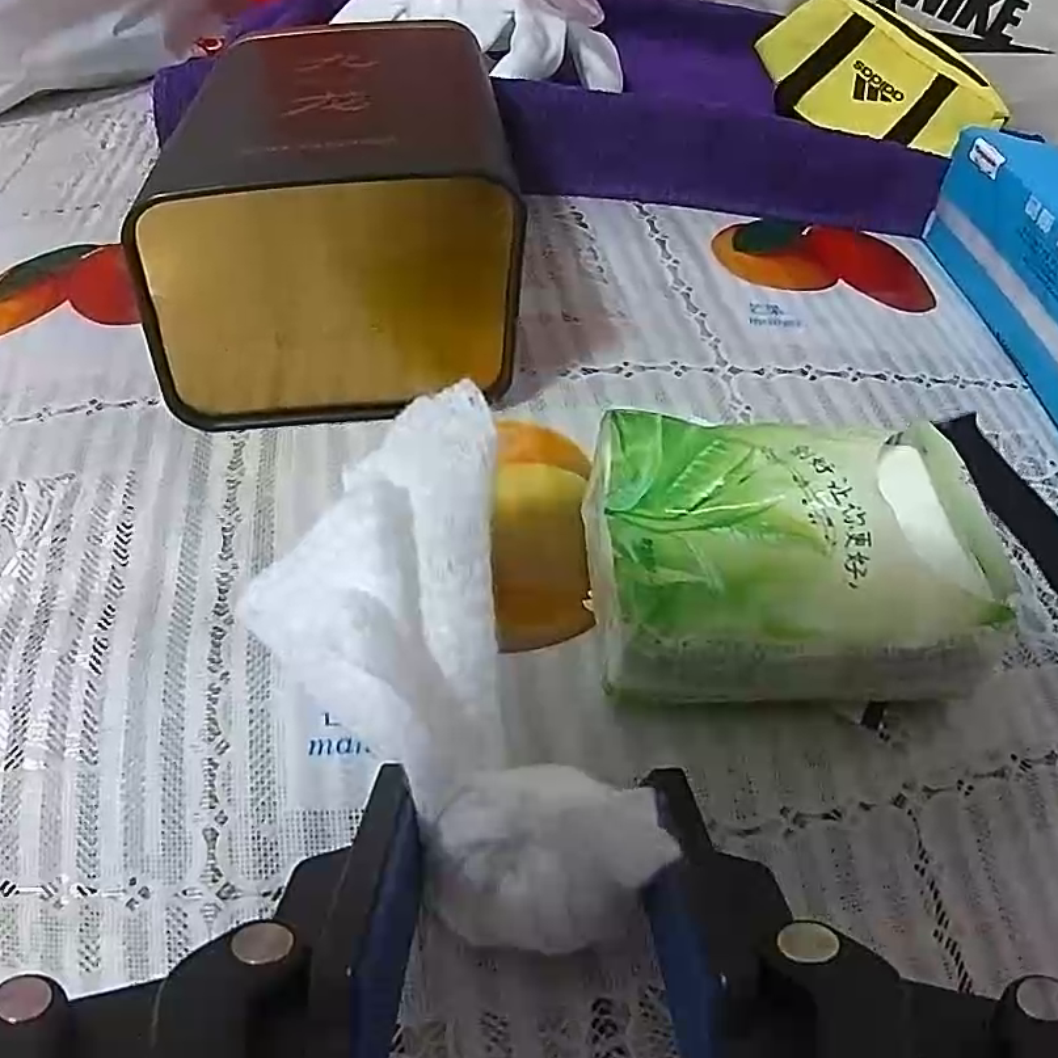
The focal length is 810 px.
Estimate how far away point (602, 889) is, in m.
0.102
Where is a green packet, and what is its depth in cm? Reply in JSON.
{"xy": [762, 560], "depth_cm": 12.8}
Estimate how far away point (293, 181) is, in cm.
13.0
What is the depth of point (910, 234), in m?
0.265
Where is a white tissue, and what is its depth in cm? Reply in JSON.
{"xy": [376, 614], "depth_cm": 10.7}
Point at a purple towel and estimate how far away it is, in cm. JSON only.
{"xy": [696, 134], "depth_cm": 23.6}
